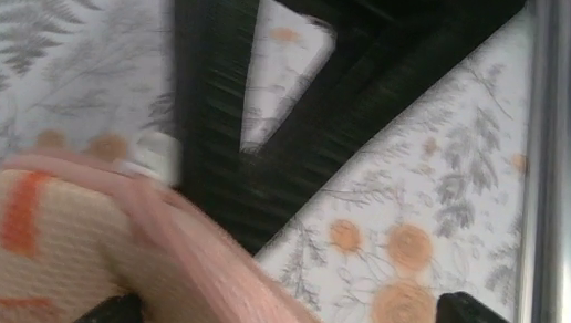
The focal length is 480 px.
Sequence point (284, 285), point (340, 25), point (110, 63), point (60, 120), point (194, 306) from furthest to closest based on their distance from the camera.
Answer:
point (110, 63) > point (60, 120) > point (284, 285) > point (340, 25) > point (194, 306)

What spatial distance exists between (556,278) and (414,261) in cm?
8.5

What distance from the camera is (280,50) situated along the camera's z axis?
0.363 metres

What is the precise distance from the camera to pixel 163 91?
0.339 metres

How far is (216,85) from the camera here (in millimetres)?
80

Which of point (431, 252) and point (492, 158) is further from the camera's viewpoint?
point (492, 158)

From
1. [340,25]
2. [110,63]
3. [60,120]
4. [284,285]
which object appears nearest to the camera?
[340,25]

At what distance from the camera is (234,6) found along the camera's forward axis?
0.076 meters

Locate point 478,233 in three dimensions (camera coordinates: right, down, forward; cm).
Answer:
(12.0, 4.5, 30.1)

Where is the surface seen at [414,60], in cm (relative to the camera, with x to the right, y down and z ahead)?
(2.4, -1.9, 9.0)

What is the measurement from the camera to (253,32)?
7.9 centimetres

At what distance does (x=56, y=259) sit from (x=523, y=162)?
1.025ft

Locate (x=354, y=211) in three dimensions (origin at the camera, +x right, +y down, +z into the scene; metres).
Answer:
(0.043, 0.031, 0.304)

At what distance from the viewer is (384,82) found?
0.091 metres

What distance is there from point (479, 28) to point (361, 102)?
0.026 metres

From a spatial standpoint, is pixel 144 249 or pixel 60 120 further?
pixel 60 120

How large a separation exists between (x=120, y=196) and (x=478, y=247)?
0.264 m

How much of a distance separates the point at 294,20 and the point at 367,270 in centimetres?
20.3

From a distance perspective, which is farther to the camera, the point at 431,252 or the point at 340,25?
the point at 431,252

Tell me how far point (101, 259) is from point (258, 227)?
0.030m

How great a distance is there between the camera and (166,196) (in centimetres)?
8.4

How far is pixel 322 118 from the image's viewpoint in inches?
3.81

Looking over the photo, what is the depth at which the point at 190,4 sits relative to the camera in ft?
0.265
